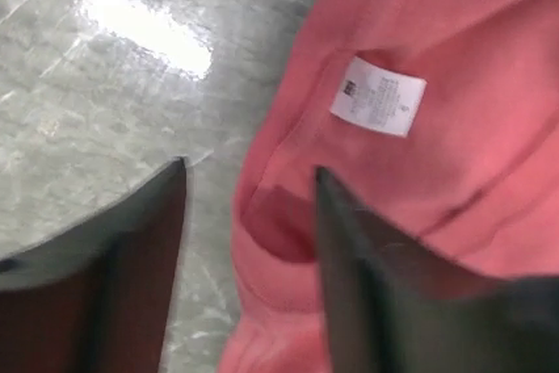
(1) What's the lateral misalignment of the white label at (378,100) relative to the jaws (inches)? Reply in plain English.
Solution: 1.9 inches to the right.
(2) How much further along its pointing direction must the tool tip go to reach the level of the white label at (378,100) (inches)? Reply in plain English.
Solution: About 2.1 inches.
